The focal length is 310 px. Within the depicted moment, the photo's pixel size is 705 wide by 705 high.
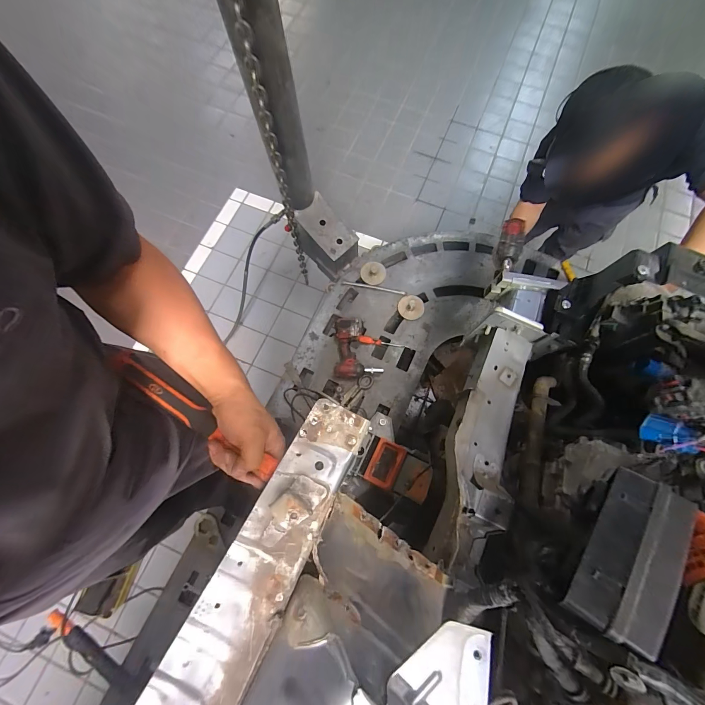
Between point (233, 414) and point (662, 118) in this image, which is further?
point (662, 118)

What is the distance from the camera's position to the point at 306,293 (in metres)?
2.08

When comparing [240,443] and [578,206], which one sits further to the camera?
[578,206]

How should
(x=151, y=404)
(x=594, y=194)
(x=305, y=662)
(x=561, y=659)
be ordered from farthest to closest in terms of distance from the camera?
(x=594, y=194) > (x=151, y=404) > (x=561, y=659) > (x=305, y=662)

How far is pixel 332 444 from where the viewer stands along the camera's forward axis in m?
0.37

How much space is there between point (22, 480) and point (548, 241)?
2164 millimetres

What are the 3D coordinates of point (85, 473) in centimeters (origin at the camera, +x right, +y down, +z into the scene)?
(-26.3, 11.9, 30.7)

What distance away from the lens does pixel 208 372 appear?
14.44 inches

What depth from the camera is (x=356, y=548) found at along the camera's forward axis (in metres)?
0.41

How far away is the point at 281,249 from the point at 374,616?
2.16 meters

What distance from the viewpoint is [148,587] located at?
1.71 metres

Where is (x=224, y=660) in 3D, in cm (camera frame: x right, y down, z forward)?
(-12.0, 28.8, 29.1)

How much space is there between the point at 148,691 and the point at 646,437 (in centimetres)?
61.8

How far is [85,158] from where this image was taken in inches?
10.09

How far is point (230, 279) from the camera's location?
2.13 meters

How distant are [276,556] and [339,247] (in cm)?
143.2

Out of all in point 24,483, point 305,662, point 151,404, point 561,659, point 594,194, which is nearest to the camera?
point 24,483

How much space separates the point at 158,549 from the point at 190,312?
1.95 m

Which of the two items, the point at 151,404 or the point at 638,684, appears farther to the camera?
the point at 151,404

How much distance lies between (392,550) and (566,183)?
4.433ft

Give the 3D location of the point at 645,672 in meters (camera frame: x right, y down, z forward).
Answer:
(0.243, 0.265, 0.258)

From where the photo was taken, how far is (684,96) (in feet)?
2.57

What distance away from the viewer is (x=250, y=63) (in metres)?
0.82
